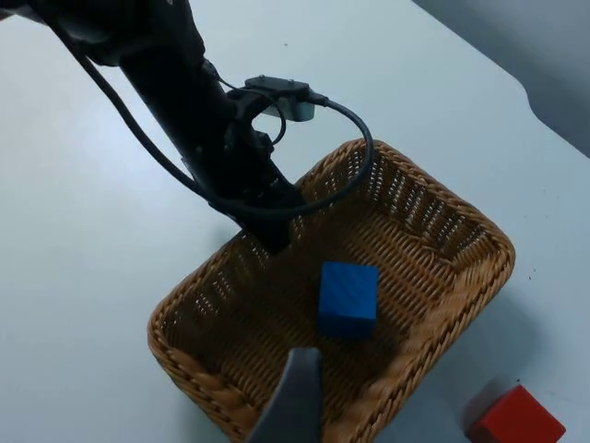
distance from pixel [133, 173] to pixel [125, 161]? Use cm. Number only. 1.8
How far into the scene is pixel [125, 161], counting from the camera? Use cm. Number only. 61.7
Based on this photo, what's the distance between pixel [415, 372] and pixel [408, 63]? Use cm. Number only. 42.3
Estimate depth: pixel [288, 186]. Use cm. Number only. 46.2
